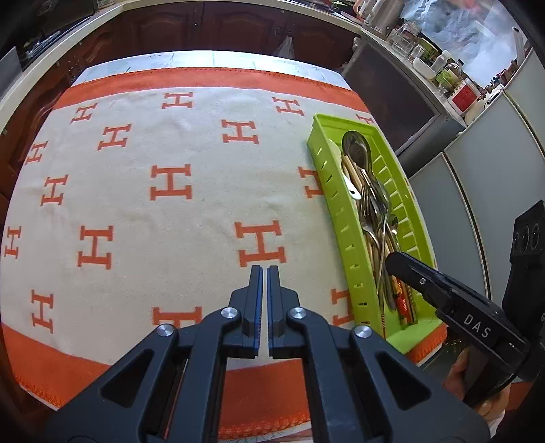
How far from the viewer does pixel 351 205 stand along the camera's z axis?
19.2cm

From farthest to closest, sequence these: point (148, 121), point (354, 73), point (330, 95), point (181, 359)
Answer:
point (354, 73), point (330, 95), point (148, 121), point (181, 359)

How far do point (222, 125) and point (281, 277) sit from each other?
0.200 meters

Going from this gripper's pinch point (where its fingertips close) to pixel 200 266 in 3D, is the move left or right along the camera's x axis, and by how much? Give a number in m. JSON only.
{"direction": "left", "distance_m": 0.060}

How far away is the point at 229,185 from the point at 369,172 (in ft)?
0.626

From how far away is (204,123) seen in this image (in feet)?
0.823

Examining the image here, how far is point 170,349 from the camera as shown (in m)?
0.056

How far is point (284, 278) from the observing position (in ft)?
0.640

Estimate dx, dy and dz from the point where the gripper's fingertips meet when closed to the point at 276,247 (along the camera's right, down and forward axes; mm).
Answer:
(9, -1, 76)

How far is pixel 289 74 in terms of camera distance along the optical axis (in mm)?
355

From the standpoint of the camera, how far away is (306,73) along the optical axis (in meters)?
0.395

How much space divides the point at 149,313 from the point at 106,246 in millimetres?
78

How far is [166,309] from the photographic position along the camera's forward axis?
156mm

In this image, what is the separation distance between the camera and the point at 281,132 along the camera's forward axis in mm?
276

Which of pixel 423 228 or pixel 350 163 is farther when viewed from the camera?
pixel 350 163

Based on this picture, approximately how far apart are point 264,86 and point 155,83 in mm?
192

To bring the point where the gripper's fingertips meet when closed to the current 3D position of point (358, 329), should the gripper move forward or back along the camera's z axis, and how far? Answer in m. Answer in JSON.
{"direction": "back", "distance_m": 0.065}

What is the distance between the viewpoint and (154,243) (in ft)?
0.582

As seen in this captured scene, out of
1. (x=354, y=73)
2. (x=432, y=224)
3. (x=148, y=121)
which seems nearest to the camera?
(x=148, y=121)

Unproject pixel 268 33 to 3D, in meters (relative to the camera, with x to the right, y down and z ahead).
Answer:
(0.007, -0.792, 0.669)

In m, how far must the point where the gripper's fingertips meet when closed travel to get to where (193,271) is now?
0.083

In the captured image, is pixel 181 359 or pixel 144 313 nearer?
pixel 181 359

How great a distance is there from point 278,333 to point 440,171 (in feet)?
2.369

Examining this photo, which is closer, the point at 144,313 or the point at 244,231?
the point at 144,313

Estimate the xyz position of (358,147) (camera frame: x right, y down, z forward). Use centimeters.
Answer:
(12.9, -9.4, 26.6)

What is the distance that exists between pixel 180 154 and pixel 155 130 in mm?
58

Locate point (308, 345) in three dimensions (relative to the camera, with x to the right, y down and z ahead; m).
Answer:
(0.014, 0.045, 0.060)
